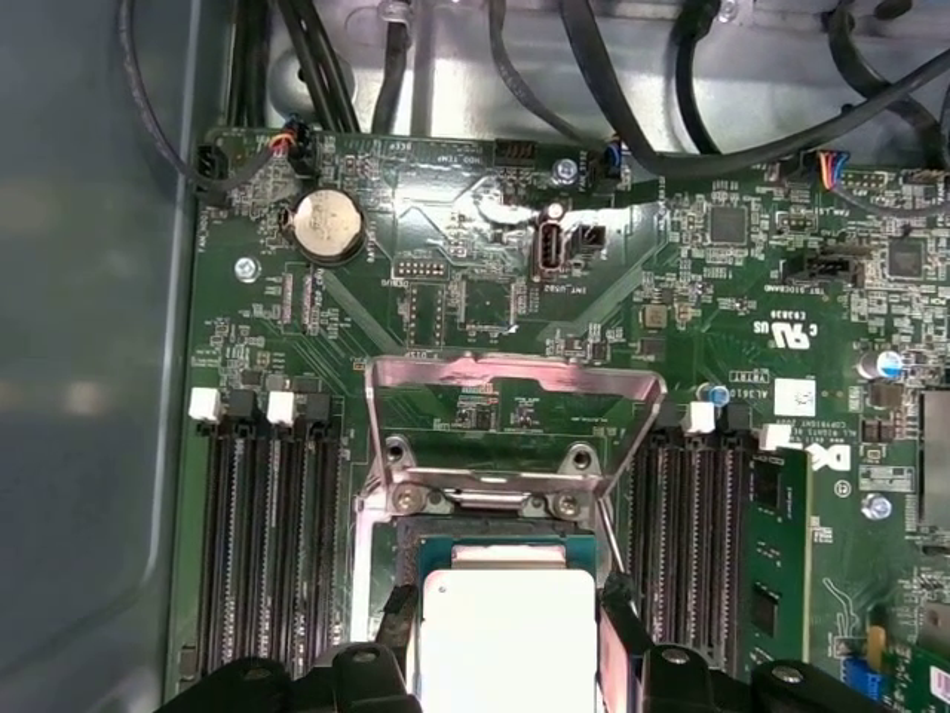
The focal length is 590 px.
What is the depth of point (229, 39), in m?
0.19
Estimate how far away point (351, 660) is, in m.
0.10
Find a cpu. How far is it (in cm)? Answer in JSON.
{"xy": [509, 633], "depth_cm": 14.4}
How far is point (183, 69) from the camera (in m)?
0.17
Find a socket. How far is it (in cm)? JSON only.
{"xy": [463, 526], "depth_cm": 16.3}
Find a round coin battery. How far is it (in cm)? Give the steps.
Position in the image: (324, 225)
Opposite edges: (310, 192), (344, 261)
Size in pixels = √((344 - 310)² + (261 - 192)²) = 77 px
Real size ≈ 2.2 cm
Depth = focal length × real size / size in pixels = 590 × 2.2 / 77 = 16.9 cm
